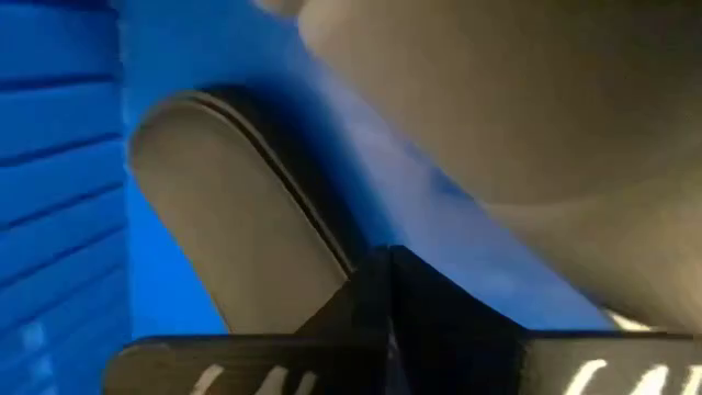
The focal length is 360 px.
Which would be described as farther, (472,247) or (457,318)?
(472,247)

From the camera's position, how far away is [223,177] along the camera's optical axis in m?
0.146

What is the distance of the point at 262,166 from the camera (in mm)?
138

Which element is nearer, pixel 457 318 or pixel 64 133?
pixel 457 318

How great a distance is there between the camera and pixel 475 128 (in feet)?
0.378

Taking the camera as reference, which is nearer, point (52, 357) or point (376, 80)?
point (376, 80)

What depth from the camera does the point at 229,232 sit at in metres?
0.155

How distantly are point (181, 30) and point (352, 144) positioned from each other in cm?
9.1

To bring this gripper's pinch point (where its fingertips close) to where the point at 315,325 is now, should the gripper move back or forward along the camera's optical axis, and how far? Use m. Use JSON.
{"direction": "back", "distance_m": 0.049}

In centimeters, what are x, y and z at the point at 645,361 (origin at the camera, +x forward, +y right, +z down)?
(3.5, 2.9, 1.7)

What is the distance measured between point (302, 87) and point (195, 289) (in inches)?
6.07

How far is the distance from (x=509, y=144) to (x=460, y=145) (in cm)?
1.5

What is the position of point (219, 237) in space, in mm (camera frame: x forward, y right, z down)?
(158, -61, 18)

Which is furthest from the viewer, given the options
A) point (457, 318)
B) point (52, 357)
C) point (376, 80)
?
point (52, 357)

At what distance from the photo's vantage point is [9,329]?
0.175m

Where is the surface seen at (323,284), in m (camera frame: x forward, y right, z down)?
(0.148, -0.014, 0.036)

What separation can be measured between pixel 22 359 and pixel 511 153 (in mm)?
265

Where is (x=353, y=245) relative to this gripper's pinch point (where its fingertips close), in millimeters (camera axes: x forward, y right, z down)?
(42, -12, 2)

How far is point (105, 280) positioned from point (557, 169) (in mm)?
252

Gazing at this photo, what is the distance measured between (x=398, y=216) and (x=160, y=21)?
0.135 m

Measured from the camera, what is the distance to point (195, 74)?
0.160 m

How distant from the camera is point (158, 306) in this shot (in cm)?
24.8

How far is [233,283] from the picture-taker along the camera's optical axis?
0.166 m

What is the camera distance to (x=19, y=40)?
12.2cm

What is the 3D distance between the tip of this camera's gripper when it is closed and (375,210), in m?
0.043

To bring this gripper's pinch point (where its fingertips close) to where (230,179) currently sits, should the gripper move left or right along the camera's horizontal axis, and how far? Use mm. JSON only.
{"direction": "left", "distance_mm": 62}

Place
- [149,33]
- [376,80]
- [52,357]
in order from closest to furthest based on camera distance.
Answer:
[376,80], [149,33], [52,357]
